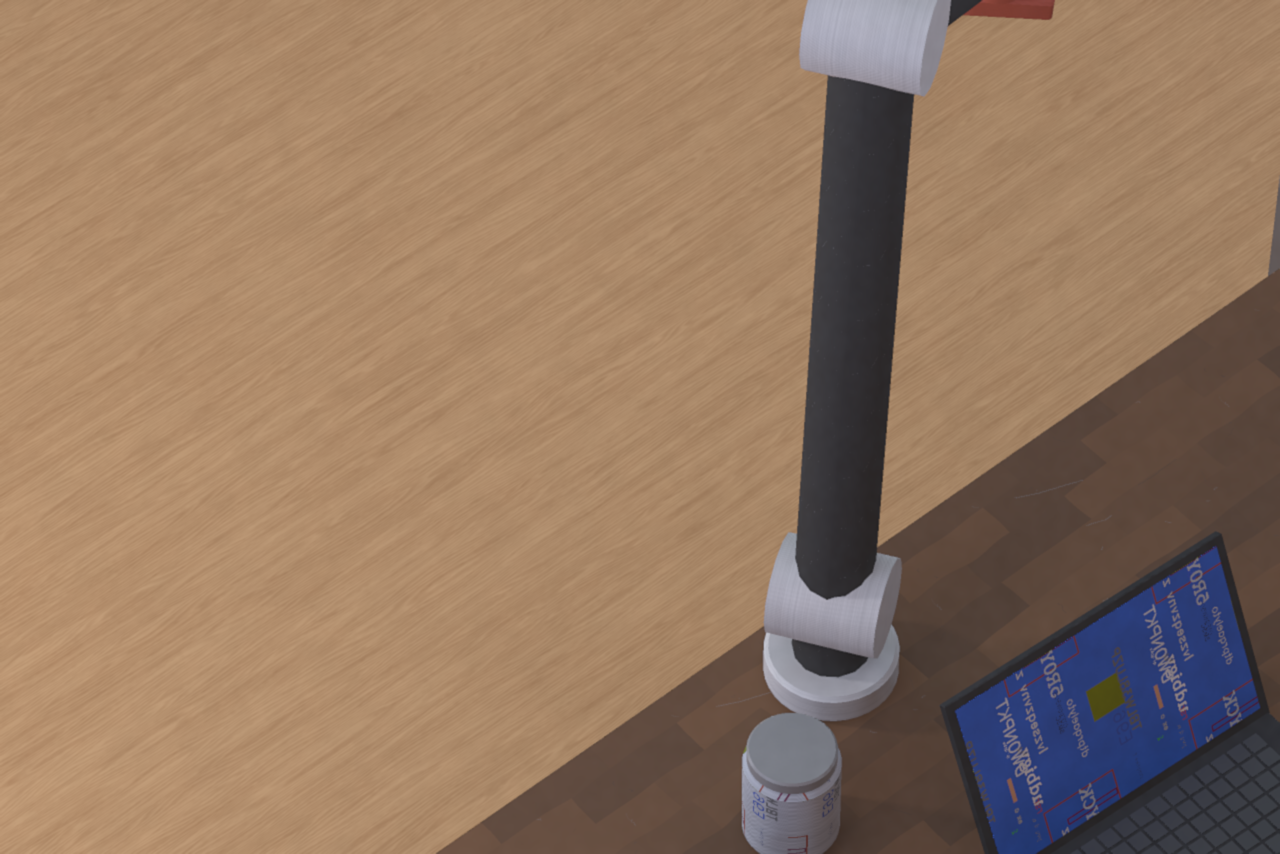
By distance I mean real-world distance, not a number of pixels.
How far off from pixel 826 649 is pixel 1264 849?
1.401 feet

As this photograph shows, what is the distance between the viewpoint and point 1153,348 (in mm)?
6154

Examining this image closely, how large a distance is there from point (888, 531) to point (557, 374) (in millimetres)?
432

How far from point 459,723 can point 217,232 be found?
2.511 feet

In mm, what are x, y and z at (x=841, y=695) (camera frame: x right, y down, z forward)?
(181, 241, 4896)

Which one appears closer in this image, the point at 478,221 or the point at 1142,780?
the point at 1142,780

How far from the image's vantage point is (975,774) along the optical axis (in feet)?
15.543

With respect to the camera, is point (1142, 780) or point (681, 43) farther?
point (681, 43)

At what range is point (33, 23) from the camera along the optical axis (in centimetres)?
649.8

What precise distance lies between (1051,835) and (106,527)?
5.083 ft

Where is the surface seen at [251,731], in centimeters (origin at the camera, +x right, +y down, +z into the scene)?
(-41.5, 32.5, 582.2)

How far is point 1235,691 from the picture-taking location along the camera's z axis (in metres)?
4.878

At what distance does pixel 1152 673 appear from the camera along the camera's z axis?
15.808 feet

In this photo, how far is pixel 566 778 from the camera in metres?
4.883

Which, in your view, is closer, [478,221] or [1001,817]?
[1001,817]

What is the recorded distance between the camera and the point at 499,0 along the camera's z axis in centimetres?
651.5

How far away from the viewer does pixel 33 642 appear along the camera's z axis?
5.901 m
